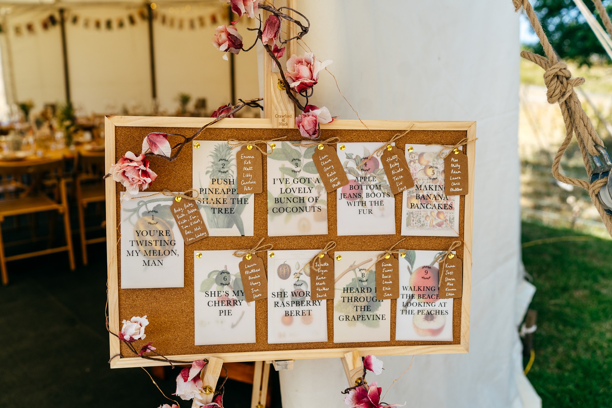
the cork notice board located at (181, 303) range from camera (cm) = 98.4
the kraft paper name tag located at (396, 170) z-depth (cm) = 100.2
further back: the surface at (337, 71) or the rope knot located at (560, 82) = surface at (337, 71)
